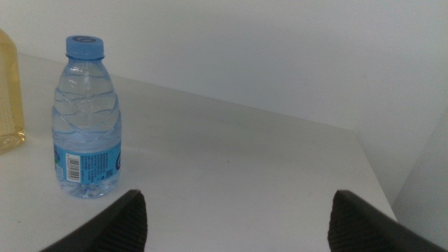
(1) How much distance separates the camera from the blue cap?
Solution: 283 mm
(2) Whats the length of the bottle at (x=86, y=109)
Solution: 167 mm
